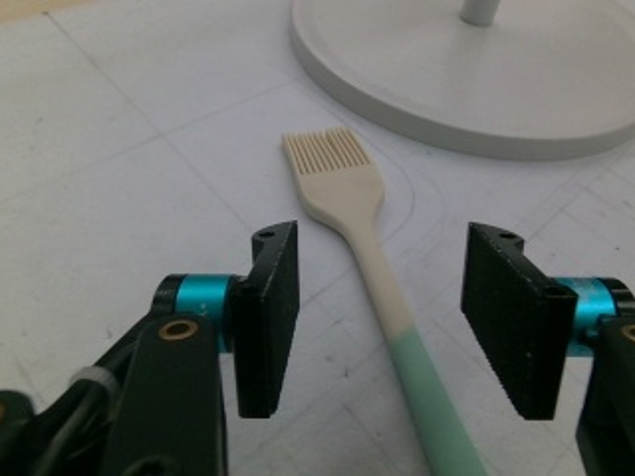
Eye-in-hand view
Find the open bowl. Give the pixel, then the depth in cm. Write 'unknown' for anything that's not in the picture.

unknown

